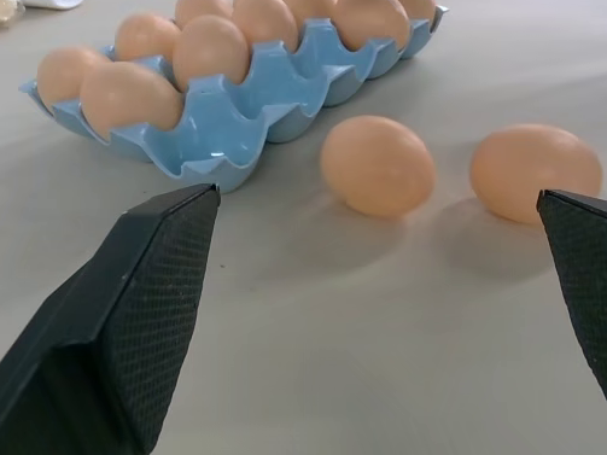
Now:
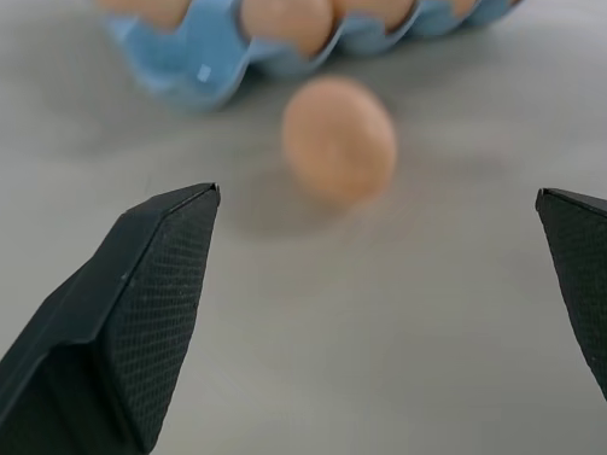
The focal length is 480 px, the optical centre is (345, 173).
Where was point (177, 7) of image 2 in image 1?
[171, 106]
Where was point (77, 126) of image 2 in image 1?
hidden
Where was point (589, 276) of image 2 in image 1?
on the gripper
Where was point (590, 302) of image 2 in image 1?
on the gripper
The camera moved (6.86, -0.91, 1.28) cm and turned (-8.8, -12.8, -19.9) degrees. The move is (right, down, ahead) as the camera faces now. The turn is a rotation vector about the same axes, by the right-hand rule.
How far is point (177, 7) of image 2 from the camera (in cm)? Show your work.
Match in image 1: (171, 106)
Lens distortion: small
Corrected for the turn = (171, 106) rotated by (8.8, 12.8, 19.9) degrees = (324, -3)
Disparity in x = 324 - 177 = 147 px
Pixels from centre = 324 - 345 = -21 px
Depth = (focal length * move right - pixels from centre * move ahead) / disparity = (480 * 6.86 - (-21) * 1.28) / 147 = (3292.8 - (-26.88)) / 147 = 3319.68 / 147 = 22.6 cm
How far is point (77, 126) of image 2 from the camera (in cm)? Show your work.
Match in image 1: hidden, so can't triangulate
Estimated depth ~ 20.1 cm
